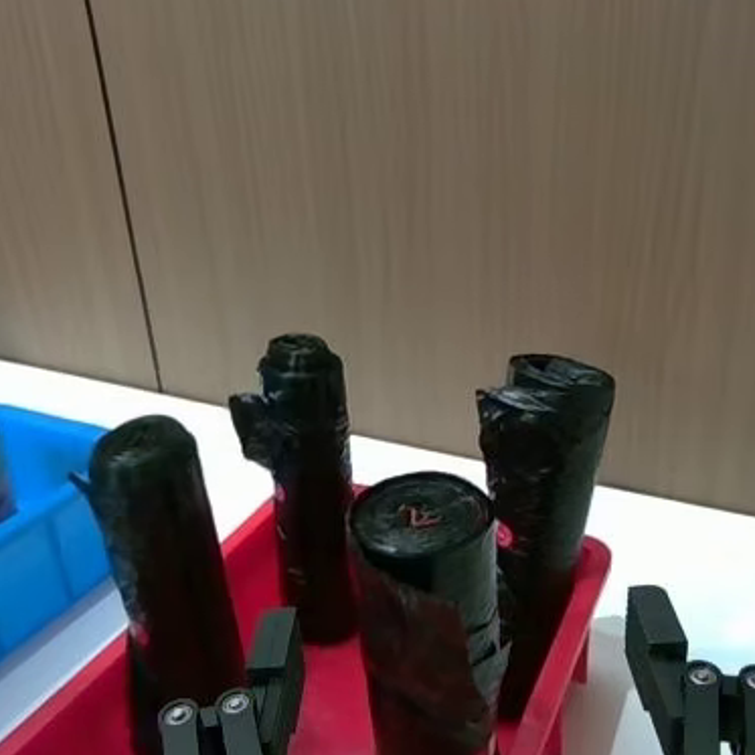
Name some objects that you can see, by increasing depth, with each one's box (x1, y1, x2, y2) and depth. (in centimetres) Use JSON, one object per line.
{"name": "black wrapped cylinder", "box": [478, 354, 615, 719], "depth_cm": 32.2}
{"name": "black wrapped cylinder", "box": [229, 334, 354, 644], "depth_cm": 36.3}

